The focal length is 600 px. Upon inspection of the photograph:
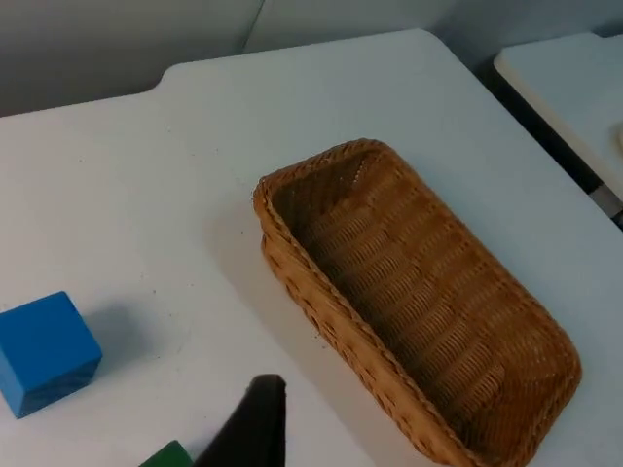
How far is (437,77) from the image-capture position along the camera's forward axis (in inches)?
35.21

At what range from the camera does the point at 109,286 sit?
1.522ft

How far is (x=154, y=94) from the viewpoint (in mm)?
613

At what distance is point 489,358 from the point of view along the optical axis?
22.87 inches

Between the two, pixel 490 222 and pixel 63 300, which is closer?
pixel 63 300

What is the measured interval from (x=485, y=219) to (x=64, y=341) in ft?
1.694

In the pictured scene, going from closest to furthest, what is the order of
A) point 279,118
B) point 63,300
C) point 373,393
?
1. point 63,300
2. point 373,393
3. point 279,118

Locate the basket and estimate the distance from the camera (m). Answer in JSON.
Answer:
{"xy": [291, 277], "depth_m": 0.506}

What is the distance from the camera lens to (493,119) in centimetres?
88.7

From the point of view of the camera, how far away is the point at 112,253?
482mm

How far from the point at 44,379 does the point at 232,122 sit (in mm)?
362

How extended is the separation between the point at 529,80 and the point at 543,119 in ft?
0.245

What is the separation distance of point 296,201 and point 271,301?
0.316 ft

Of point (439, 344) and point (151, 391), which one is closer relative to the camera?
point (151, 391)

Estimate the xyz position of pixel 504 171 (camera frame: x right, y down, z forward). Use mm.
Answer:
(257, -98, 813)

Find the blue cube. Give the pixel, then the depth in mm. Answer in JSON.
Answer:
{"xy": [44, 352], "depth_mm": 361}

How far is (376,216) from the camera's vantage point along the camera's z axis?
0.627 m

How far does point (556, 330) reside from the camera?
0.557 m

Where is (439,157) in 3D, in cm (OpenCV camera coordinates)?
(16.0, -11.2, 76.8)
